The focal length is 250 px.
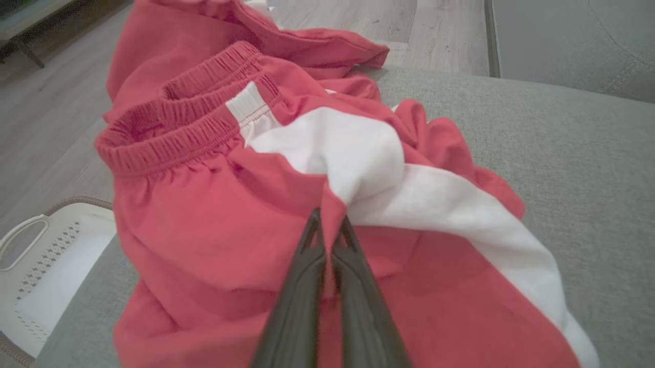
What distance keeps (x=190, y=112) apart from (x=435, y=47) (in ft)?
3.407

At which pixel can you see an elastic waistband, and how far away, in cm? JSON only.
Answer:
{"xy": [169, 143], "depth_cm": 15.4}

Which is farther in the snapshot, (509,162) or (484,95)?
(484,95)

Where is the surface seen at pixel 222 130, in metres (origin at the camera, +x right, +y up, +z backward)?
(-0.070, 0.043, -0.163)

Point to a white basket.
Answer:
(46, 255)

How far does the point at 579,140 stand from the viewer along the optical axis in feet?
0.615

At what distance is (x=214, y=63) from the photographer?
0.602ft

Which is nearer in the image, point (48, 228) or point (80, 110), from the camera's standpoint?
point (48, 228)

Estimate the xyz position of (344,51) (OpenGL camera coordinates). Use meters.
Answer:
(0.015, 0.136, -0.232)

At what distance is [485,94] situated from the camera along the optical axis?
23.3 centimetres

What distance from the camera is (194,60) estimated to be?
19.1 centimetres

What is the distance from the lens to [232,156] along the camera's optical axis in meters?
0.152

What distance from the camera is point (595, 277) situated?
0.130 metres

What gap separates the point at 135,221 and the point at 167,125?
7.2 cm

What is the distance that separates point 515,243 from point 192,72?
0.226 m

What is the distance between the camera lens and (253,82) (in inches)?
6.70

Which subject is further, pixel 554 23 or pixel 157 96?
pixel 554 23

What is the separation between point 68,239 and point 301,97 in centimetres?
55.2

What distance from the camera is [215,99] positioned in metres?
0.174
